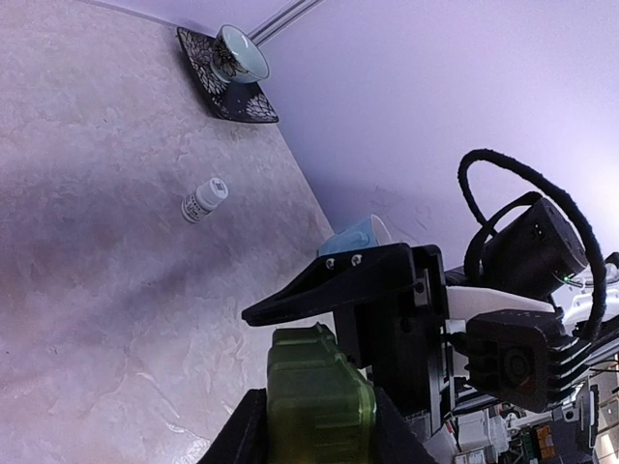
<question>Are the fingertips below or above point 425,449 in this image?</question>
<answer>Above</answer>
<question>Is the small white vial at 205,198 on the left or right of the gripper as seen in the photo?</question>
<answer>Left</answer>
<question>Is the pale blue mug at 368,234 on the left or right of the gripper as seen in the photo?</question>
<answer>Right</answer>
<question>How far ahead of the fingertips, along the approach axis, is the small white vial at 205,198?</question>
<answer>25.6cm</answer>
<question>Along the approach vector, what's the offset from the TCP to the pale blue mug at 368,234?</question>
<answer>38.9cm</answer>
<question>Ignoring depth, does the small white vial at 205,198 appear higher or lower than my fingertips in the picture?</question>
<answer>Higher</answer>
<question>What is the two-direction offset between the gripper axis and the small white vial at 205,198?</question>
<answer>Left 10.7cm; down 3.0cm</answer>
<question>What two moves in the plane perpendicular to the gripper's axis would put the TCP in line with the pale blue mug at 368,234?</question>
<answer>Right 8.8cm; down 13.7cm</answer>
